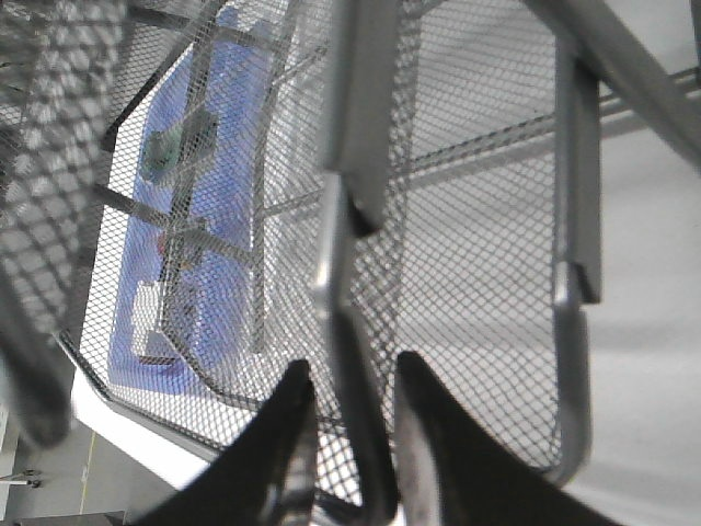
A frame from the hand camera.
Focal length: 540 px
1. Compute the depth of point x=408, y=400 in camera coordinates. Use inches. Reply in plain English.
Estimated at 3.8 inches.
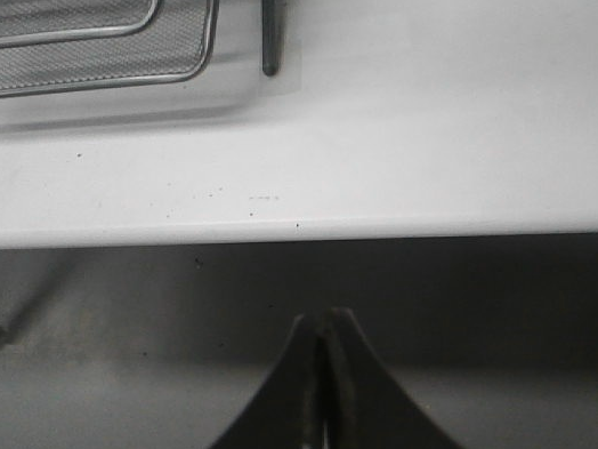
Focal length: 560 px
2. Compute the depth of point x=172, y=386 in camera coordinates. Use inches. Reply in plain English.
Estimated at 46.6 inches.
